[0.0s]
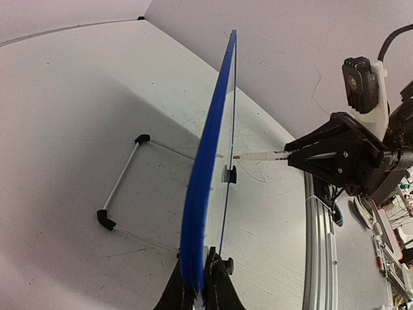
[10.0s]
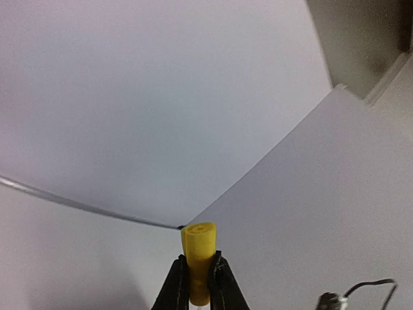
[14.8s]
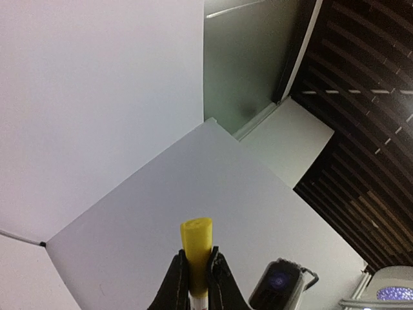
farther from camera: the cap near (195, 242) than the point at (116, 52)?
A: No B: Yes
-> A
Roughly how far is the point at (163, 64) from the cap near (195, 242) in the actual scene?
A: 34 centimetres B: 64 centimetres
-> B
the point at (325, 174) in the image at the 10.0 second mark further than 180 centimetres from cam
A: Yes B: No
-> B
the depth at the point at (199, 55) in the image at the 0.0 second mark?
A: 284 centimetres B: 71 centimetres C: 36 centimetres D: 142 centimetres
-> B
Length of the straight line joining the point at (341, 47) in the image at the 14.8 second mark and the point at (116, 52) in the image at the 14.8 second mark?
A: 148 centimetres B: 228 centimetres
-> A
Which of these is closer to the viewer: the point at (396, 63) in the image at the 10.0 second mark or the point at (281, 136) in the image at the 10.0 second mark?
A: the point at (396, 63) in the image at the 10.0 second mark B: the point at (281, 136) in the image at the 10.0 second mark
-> B
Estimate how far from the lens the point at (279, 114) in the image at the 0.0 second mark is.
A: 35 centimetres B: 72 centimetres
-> B
